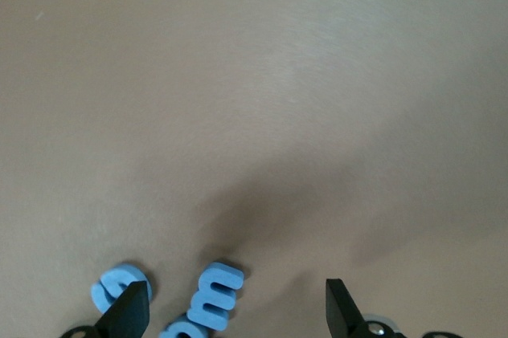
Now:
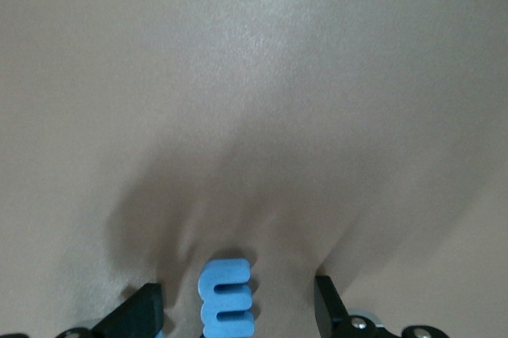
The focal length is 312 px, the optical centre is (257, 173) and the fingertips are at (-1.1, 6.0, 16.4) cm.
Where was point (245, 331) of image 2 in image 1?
[218, 325]
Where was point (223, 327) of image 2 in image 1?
[203, 315]
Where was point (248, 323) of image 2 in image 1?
[223, 320]
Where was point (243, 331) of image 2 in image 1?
[217, 324]
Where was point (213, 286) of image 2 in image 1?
[211, 282]
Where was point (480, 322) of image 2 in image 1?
out of view
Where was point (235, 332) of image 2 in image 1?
[211, 323]
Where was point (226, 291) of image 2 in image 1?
[218, 289]
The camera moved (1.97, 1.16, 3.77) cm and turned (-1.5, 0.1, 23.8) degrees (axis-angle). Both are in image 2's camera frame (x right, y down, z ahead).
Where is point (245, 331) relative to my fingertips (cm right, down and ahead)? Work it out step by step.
Same point in image 1: (218, 325)
Lens distortion: small
Corrected for the turn = (218, 325) rotated by (1.5, -0.1, -23.8) degrees = (280, 318)
Disparity in x = 280 - 245 = 35 px
Pixels from centre = 280 - 257 = 23 px
Depth = (focal length · move right - pixels from centre · move ahead) / disparity = (312 · 1.97 - 23 · 3.77) / 35 = (614.64 - 86.71) / 35 = 527.93 / 35 = 15.1 cm
Right of the camera ≈ -0.6 cm
Down from the camera ≈ 7.8 cm
Offset = (right, down, depth) - fingertips = (-0.6, 7.8, 15.1) - (-1.1, 6.0, 16.4) = (0.5, 1.8, -1.3) cm
Would closing now pinch that exact spot? maybe
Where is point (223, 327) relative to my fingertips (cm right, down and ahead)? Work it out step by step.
Same point in image 1: (203, 315)
Lens distortion: small
Corrected for the turn = (203, 315) rotated by (1.5, -0.1, -23.8) degrees = (263, 315)
Disparity in x = 263 - 223 = 40 px
Pixels from centre = 263 - 257 = 6 px
Depth = (focal length · move right - pixels from centre · move ahead) / disparity = (312 · 1.97 - 6 · 3.77) / 40 = (614.64 - 22.62) / 40 = 592.02 / 40 = 14.8 cm
Right of the camera = (x - centre x) · depth / focal length = (223 - 257) · 14.8 / 312 = -1.6 cm
Down from the camera = (y - centre y) · depth / focal length = (327 - 173) · 14.8 / 312 = 7.3 cm
Offset = (right, down, depth) - fingertips = (-1.6, 7.3, 14.8) - (-1.1, 6.0, 16.4) = (-0.5, 1.3, -1.6) cm
Would closing now pinch that exact spot? maybe
